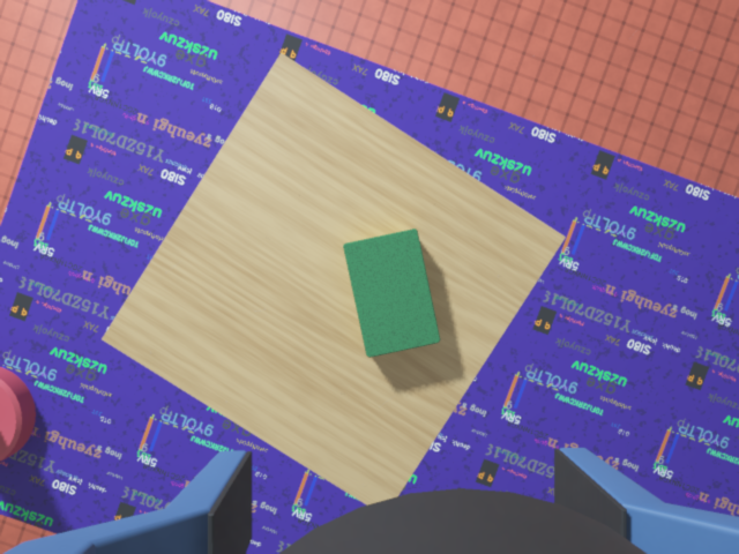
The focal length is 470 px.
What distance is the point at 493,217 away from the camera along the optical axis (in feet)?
1.411

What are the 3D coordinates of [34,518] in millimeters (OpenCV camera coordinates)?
(-309, 223, 435)

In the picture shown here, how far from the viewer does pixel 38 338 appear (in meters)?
0.430

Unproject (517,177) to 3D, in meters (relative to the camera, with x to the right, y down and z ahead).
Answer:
(0.135, -0.091, 0.429)

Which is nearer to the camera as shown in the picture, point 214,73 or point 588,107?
point 214,73

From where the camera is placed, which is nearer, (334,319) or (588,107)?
(334,319)

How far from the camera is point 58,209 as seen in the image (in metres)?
0.427

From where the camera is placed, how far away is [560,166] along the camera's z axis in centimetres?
43.0

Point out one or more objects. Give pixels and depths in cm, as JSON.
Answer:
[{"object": "sponge", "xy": [392, 292], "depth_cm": 40.3}]

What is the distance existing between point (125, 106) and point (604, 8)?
1215 mm

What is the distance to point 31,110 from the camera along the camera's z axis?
1170 mm

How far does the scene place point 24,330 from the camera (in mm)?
430

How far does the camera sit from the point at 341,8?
1169mm

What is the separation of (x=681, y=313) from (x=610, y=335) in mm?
69

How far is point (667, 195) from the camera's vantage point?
16.98 inches

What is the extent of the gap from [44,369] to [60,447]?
7.3 centimetres

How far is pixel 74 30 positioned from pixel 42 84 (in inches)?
37.78
